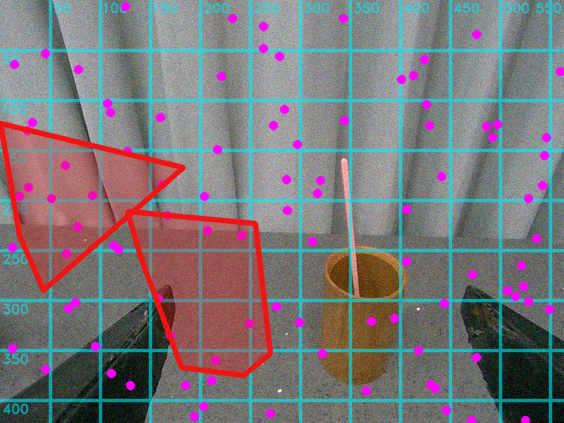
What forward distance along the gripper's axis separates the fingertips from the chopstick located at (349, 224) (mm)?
242 millimeters
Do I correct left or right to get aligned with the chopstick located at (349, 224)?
right
